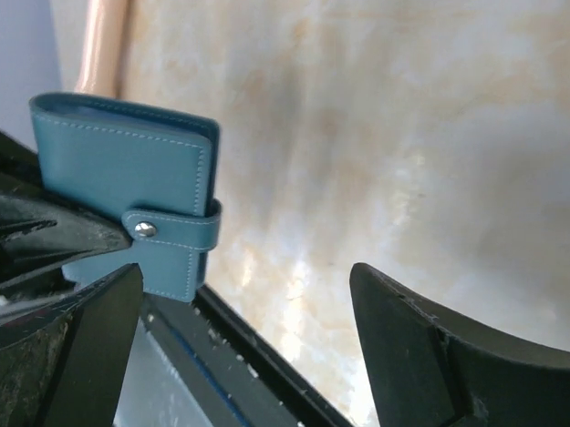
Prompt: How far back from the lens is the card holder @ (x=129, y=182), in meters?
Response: It's roughly 0.166 m from the lens.

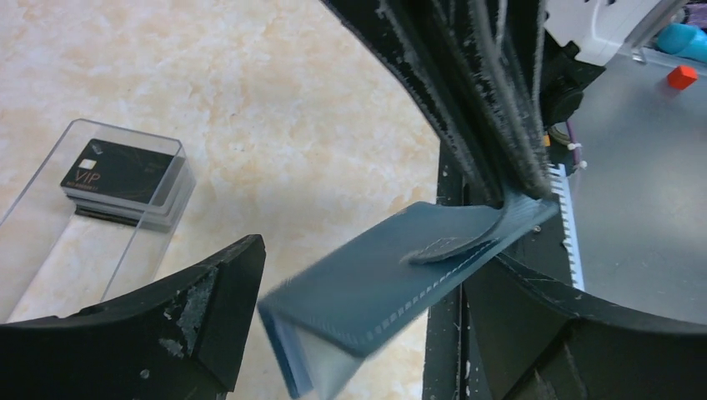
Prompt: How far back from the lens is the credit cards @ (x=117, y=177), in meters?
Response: It's roughly 0.312 m from the lens.

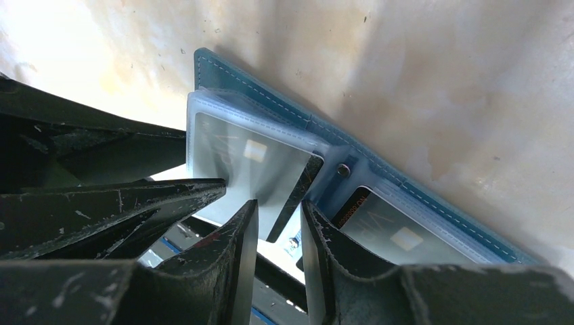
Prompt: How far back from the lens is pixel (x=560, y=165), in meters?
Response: It's roughly 0.081 m from the lens.

